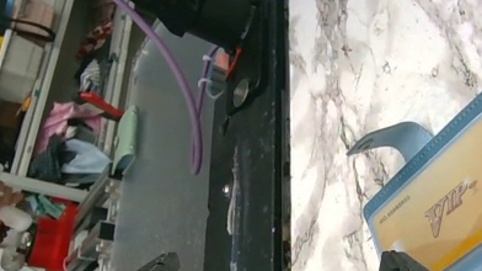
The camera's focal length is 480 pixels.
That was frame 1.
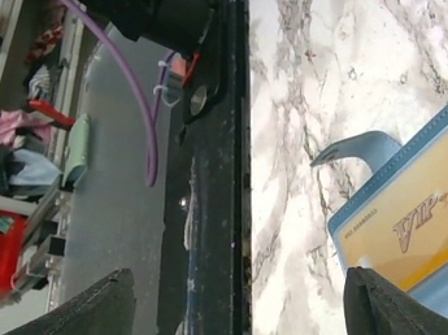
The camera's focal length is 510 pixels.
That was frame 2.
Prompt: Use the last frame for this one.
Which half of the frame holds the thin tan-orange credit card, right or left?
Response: right

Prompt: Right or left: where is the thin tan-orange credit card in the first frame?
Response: right

